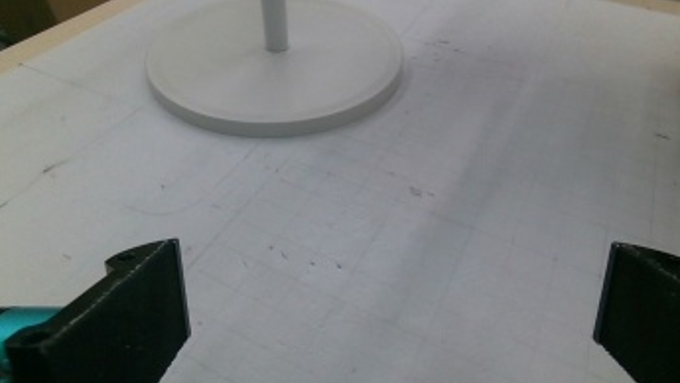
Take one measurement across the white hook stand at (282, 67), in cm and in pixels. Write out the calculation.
True span ≈ 20.1 cm
Endpoints: (146, 67), (401, 67)
Span in the image = 401 − 146 = 255 px
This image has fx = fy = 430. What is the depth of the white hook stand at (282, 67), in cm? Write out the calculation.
Depth = focal length × true span ÷ span in the image = 430 × 20.1 ÷ 255 = 33.9 cm
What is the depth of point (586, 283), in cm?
23.0
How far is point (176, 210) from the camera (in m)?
0.253
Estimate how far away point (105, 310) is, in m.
0.070
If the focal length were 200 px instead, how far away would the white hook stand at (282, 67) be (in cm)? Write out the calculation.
Depth = focal length × true span ÷ span in the image = 200 × 20.1 ÷ 255 = 15.8 cm
